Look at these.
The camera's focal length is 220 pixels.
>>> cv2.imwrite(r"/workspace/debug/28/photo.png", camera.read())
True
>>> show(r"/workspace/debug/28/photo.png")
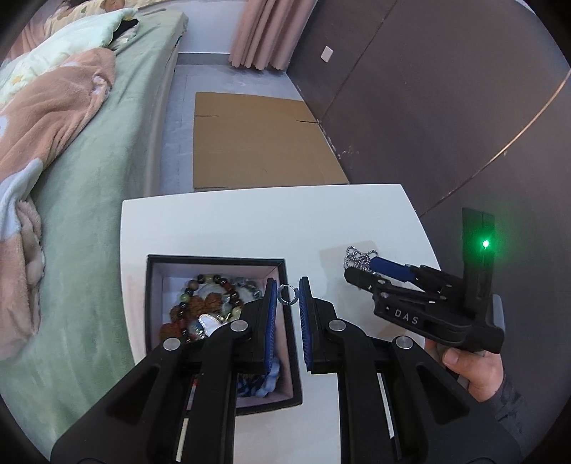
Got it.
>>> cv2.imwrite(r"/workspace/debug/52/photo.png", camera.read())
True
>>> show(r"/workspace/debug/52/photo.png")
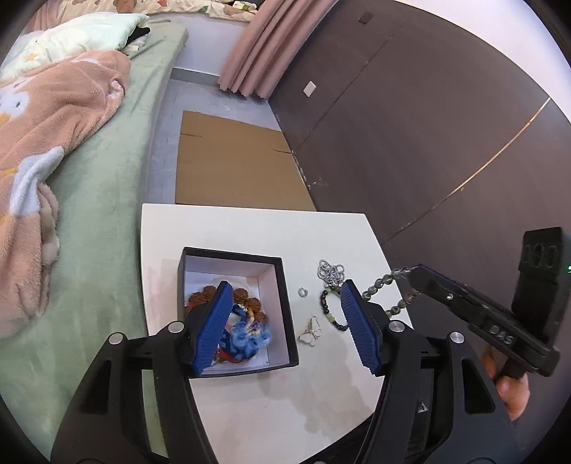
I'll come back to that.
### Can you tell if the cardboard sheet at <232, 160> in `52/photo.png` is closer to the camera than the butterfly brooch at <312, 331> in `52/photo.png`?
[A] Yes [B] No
[B]

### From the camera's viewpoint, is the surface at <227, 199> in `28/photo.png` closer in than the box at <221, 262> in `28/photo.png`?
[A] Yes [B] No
[B]

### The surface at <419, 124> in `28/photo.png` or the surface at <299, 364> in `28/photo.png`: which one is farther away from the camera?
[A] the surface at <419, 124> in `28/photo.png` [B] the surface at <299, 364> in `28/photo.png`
[A]

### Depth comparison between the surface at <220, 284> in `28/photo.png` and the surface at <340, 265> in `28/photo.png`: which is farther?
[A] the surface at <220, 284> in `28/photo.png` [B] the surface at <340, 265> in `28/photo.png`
[B]

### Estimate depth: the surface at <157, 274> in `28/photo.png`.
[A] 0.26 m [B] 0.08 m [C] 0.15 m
[C]

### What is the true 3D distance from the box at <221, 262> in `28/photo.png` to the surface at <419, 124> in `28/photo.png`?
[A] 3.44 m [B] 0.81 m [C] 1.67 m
[B]

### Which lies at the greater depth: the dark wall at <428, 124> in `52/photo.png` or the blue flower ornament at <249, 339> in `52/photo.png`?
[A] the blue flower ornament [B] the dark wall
[B]

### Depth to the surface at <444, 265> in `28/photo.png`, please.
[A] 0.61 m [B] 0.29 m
[A]

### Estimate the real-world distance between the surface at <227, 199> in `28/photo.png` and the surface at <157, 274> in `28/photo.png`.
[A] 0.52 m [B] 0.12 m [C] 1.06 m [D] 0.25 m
[B]

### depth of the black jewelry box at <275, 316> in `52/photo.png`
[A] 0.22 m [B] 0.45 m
[A]

